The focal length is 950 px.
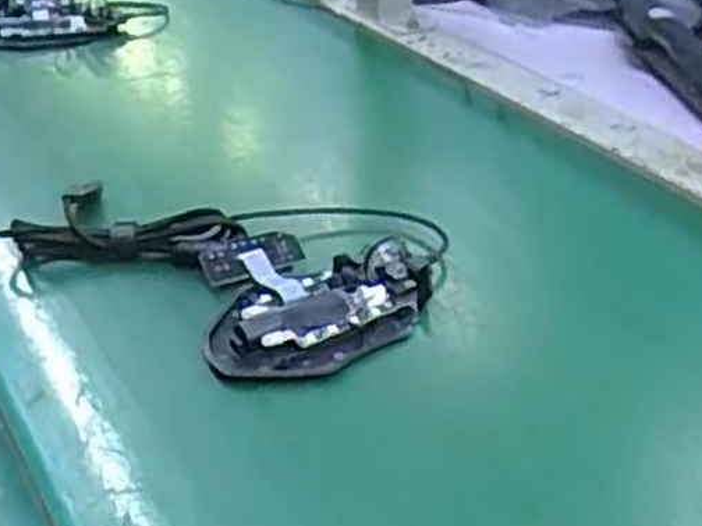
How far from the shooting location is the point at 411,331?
1.478 ft

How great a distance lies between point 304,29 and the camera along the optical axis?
911 millimetres

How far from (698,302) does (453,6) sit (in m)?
0.388

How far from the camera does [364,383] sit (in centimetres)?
42.7

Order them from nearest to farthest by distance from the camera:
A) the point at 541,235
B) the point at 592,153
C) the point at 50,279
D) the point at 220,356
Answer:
the point at 220,356 → the point at 50,279 → the point at 592,153 → the point at 541,235

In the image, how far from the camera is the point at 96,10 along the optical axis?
80.5 centimetres

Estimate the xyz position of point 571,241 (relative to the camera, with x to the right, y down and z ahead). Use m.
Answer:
(0.155, -0.015, 0.670)

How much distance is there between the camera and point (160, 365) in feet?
1.388

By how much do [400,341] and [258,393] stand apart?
72mm

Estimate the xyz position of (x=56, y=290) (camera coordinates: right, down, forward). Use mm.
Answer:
(-150, 14, 482)

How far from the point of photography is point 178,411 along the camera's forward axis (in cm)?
40.3

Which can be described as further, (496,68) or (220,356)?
(496,68)

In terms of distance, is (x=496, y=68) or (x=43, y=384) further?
(x=496, y=68)

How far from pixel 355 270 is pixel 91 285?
5.39 inches

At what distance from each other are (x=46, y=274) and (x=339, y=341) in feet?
0.540

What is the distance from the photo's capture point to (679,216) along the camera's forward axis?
57.2cm

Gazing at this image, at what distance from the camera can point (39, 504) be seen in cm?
35.6

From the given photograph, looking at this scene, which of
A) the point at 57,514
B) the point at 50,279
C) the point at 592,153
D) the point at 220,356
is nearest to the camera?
the point at 57,514

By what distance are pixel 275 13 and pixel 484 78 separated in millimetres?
326

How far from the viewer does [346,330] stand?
43.9 centimetres

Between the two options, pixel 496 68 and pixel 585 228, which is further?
pixel 496 68

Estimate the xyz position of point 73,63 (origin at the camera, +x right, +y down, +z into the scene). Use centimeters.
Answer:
(-22.0, -15.8, 74.5)

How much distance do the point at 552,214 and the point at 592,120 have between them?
0.083m
